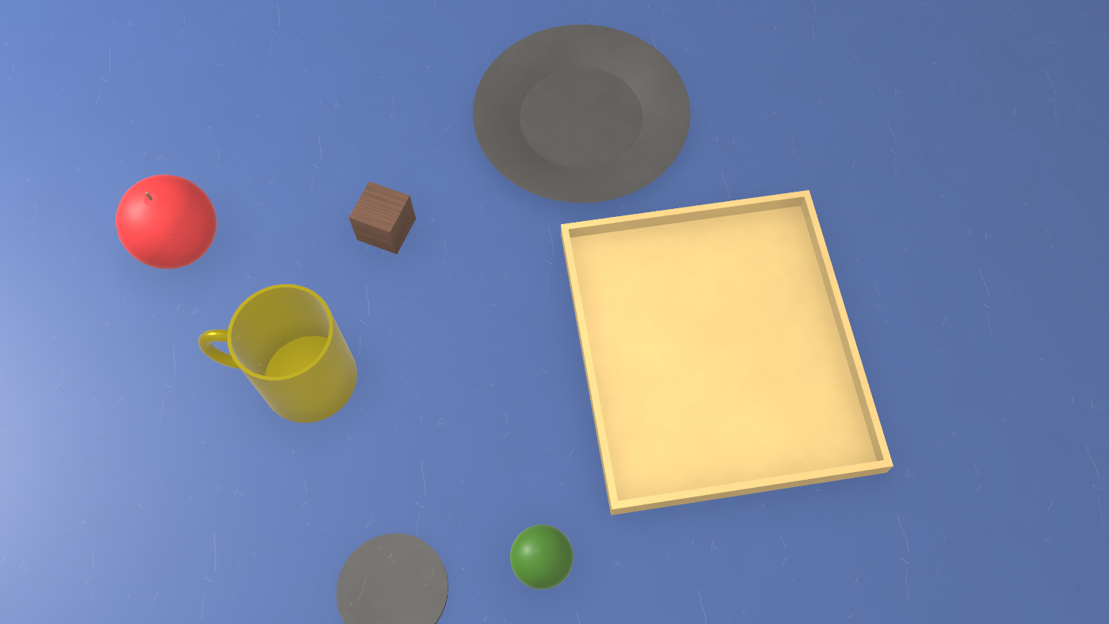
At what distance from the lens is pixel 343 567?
802mm

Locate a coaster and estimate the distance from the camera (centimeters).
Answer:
(392, 583), 79.6 centimeters

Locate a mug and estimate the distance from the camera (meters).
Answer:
(285,347), 0.884 meters

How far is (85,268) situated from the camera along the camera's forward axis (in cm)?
92.4

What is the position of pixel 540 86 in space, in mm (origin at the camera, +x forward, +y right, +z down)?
(1000, -14, -224)

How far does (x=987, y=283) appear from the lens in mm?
907

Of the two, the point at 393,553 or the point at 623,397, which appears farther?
the point at 623,397

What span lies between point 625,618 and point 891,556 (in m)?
0.219

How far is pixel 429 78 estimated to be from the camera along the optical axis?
3.319ft

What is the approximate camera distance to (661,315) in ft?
2.932

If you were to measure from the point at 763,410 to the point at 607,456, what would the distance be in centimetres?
14.2

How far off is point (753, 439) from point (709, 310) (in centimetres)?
12.3

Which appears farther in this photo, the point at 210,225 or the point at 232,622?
the point at 210,225

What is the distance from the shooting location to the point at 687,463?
0.836m

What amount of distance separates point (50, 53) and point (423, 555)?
655 millimetres

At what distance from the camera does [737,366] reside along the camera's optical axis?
87.2 centimetres

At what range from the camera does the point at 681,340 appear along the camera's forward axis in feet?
2.897

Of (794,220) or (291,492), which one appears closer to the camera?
(291,492)

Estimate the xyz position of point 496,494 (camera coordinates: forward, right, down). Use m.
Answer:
(0.830, -0.048, 0.150)
